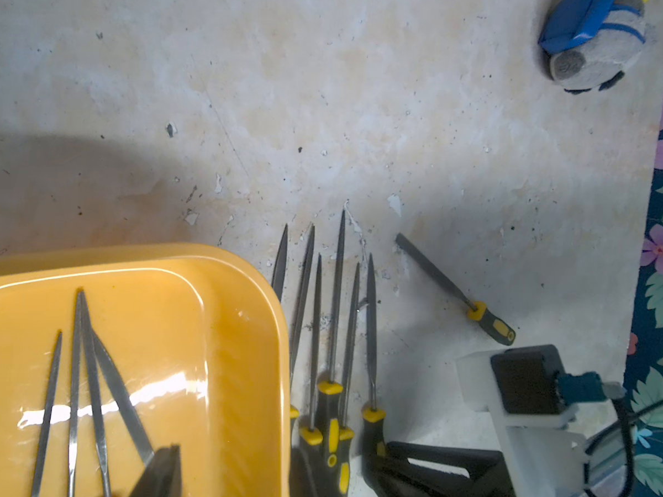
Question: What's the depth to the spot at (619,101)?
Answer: approximately 49.9 centimeters

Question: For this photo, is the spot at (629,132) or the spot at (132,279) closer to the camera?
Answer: the spot at (132,279)

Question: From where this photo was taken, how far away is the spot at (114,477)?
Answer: approximately 18.5 centimeters

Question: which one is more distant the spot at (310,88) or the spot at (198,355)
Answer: the spot at (310,88)

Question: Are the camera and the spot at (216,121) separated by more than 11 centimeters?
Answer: yes

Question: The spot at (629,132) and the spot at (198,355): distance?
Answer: approximately 54.9 centimeters

